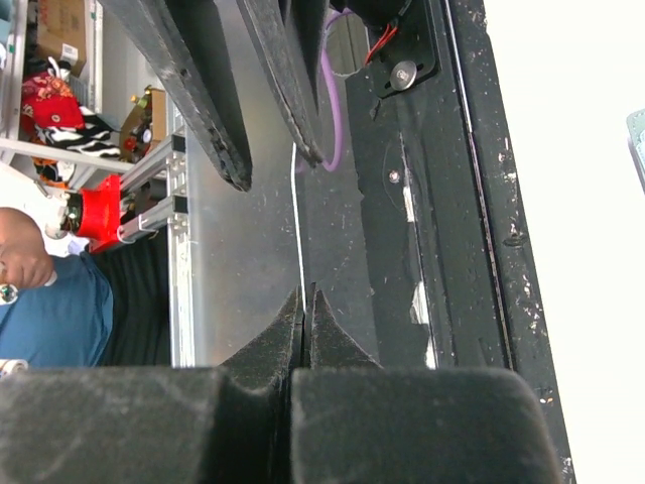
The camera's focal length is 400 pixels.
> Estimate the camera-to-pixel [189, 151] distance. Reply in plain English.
Pixel [189, 151] lies at roughly 28.1 in from the camera.
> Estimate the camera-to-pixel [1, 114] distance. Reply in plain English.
Pixel [1, 114] lies at roughly 62.7 in from the camera.
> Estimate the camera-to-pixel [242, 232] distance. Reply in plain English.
Pixel [242, 232] lies at roughly 22.9 in from the camera.
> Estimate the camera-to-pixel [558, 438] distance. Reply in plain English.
Pixel [558, 438] lies at roughly 11.3 in from the camera.
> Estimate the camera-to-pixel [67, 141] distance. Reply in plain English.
Pixel [67, 141] lies at roughly 67.9 in from the camera.
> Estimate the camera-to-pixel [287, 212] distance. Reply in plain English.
Pixel [287, 212] lies at roughly 20.1 in from the camera.
